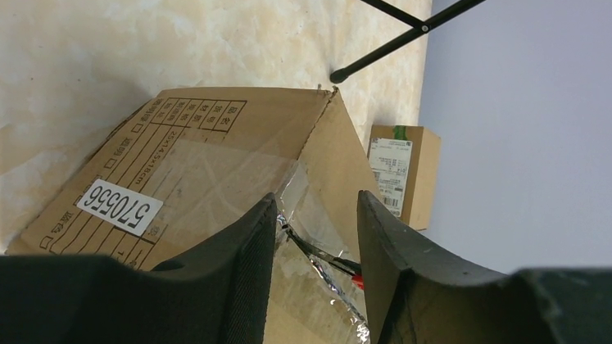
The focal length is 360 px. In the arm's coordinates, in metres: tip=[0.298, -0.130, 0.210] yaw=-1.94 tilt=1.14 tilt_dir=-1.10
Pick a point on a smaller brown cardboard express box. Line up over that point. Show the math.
Smaller brown cardboard express box: at (215, 145)
Going straight down, the gripper lands at: (235, 184)
Error right in the picture ≈ 0.011 m (measured in the arm's xy plane; from this camera angle, the point appears left of the landing spot)
Error up in the picture ≈ 0.017 m
Picture right, in the arm's axes = (cos(yaw), sin(yaw)) = (cos(-1.94), sin(-1.94)) = (-0.361, -0.933)
Picture up, in the arm's axes = (-sin(yaw), cos(yaw)) = (0.933, -0.361)
Move = error right × picture right + error up × picture up = 0.011 × (-0.361, -0.933) + 0.017 × (0.933, -0.361) = (0.012, -0.016) m
New position = tip + move = (0.298, -0.130) + (0.012, -0.016) = (0.310, -0.146) m
Length of the move = √(0.012² + (-0.016)²) = 0.02000 m
Already lined up (within 0.02 m)? 0.02000 ≥ 0.02, so no
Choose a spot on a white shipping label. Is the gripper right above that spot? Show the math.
White shipping label: at (126, 208)
Going straight down, the gripper lands at: (235, 184)
Error right in the picture ≈ -0.022 m
Error up in the picture ≈ -0.018 m
Picture right, in the arm's axes = (cos(yaw), sin(yaw)) = (cos(-1.94), sin(-1.94)) = (-0.361, -0.933)
Picture up, in the arm's axes = (-sin(yaw), cos(yaw)) = (0.933, -0.361)
Move = error right × picture right + error up × picture up = -0.022 × (-0.361, -0.933) + (-0.018) × (0.933, -0.361) = (-0.009, 0.027) m
New position = tip + move = (0.298, -0.130) + (-0.009, 0.027) = (0.289, -0.103) m
Length of the move = √((-0.009)² + 0.027²) = 0.028 m
Lined up (within 0.02 m)? 0.028 ≥ 0.02, so no
